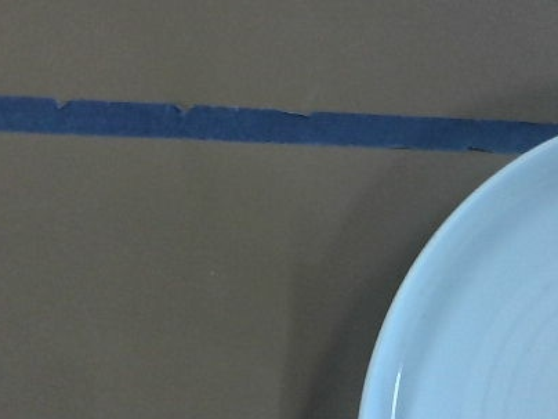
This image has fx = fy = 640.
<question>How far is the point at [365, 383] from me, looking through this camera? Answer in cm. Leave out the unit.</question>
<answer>17.2</answer>
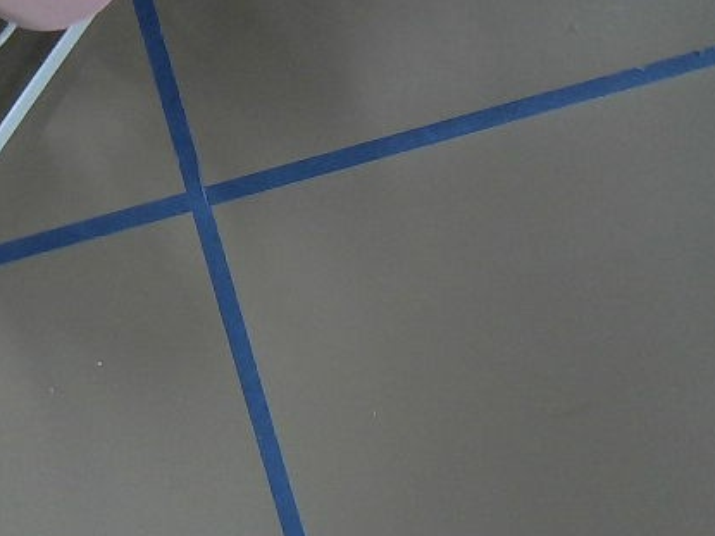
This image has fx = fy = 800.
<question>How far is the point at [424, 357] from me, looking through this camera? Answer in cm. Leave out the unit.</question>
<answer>39.1</answer>
